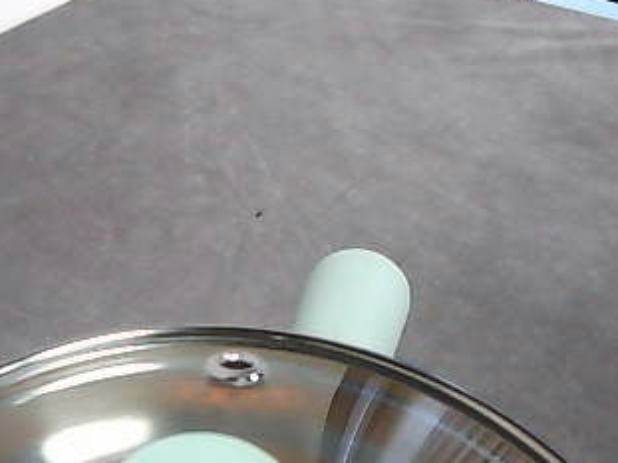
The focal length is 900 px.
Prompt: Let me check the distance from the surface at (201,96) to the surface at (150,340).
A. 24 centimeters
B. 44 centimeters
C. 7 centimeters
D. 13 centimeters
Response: B.

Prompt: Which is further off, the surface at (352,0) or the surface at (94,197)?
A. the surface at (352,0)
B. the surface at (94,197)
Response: A.

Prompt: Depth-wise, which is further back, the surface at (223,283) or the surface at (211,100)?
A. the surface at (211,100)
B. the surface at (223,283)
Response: A.

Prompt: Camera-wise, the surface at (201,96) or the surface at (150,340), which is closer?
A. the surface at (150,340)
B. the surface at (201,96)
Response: A.

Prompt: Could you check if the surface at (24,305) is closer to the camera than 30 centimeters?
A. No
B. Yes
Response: A.

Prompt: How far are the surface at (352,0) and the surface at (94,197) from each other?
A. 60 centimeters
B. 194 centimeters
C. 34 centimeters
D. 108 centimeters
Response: C.

